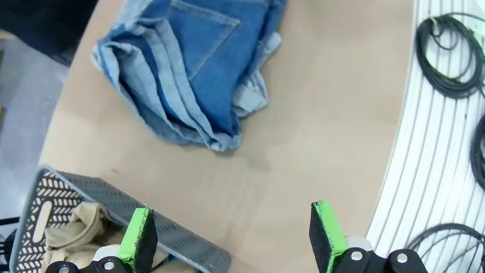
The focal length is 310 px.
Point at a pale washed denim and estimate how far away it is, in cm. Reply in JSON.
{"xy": [178, 65], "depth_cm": 42.9}
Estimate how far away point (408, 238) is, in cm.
47.4
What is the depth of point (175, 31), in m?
0.465
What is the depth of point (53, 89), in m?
1.709
